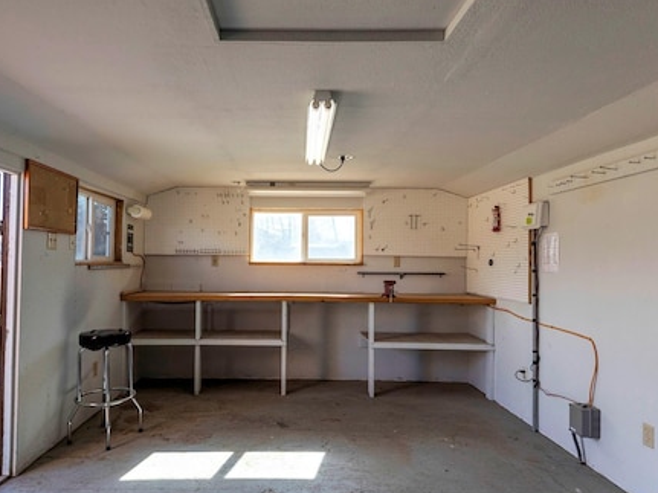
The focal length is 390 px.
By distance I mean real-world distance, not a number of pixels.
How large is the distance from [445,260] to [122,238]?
3638 mm

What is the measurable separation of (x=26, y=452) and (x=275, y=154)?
2710 mm

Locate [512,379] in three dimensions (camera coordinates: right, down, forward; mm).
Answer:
(1660, 1230, 3819)

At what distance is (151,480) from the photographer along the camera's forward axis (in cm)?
230

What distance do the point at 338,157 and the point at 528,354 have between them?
2346 mm

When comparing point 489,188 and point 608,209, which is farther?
point 489,188

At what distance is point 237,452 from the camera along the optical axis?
8.90ft

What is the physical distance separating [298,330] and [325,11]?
374 centimetres

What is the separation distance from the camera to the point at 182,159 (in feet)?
10.2

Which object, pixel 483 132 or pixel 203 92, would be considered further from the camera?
pixel 483 132

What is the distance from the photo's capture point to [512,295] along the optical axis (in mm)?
3783

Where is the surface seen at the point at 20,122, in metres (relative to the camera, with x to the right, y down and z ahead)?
(-1.76, -0.71, 2.02)

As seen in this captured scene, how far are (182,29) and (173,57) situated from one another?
21 centimetres

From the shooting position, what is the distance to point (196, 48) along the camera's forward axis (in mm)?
1410

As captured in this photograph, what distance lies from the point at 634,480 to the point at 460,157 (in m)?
2.34

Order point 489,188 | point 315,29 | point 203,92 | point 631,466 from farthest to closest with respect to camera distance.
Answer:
point 489,188 → point 631,466 → point 203,92 → point 315,29

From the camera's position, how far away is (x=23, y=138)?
7.31ft

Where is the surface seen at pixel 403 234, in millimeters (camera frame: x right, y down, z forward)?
(844, -144, 4705)

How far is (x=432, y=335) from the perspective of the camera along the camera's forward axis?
4.54 metres

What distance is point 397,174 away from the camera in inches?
155

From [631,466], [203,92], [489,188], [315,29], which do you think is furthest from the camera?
[489,188]

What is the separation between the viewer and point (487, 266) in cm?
425

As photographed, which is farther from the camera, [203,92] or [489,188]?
[489,188]
